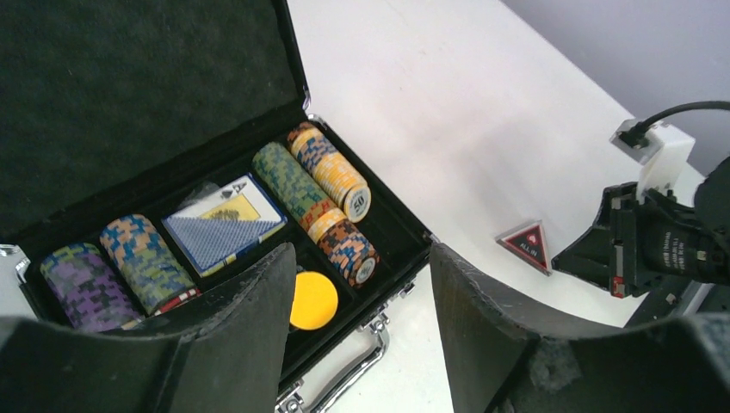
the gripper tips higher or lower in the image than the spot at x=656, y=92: Lower
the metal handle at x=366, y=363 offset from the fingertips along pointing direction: 2.0 centimeters
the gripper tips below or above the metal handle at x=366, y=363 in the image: Above
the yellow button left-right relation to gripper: Left
